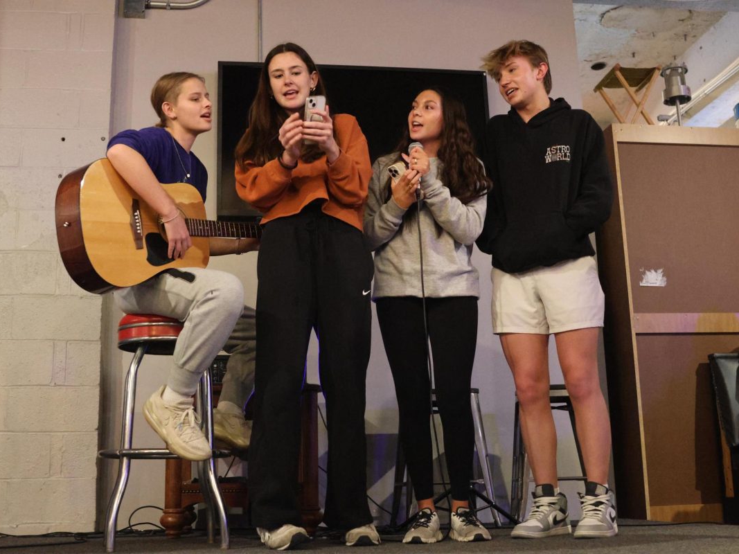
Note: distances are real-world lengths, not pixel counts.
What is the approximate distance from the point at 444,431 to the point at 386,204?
2.30ft

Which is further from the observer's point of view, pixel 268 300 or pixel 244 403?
pixel 244 403

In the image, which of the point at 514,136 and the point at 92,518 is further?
the point at 92,518

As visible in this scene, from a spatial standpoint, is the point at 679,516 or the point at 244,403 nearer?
the point at 244,403

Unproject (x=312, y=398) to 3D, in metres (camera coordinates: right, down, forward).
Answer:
(-0.21, 0.45, 2.77)

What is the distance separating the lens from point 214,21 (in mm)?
3644

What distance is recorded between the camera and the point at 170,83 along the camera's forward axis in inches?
98.5

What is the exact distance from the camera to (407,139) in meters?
2.49

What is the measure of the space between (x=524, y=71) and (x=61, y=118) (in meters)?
2.06

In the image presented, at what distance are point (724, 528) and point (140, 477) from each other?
7.29ft

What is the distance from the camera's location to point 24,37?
3.38 meters

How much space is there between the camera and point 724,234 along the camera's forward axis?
3.52m

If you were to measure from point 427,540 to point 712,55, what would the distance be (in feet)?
17.1

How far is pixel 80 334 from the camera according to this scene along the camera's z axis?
124 inches

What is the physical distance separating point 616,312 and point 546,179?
127cm

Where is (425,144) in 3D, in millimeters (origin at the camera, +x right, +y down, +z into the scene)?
(186, -440, 2496)

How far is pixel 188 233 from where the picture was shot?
6.92 feet

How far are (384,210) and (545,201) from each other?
51 cm

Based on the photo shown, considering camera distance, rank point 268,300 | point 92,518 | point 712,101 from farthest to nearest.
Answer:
point 712,101
point 92,518
point 268,300

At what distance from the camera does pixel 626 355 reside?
3326 millimetres

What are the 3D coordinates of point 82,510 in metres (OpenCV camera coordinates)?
(-1.15, 0.93, 2.98)

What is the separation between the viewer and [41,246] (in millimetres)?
3176

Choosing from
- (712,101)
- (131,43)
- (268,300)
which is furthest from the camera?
(712,101)
